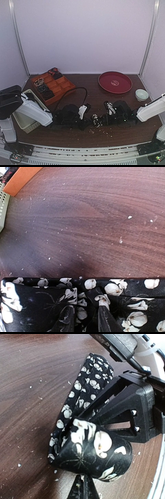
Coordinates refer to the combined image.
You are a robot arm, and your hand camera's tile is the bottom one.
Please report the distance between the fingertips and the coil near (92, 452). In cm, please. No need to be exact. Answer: ~3 centimetres
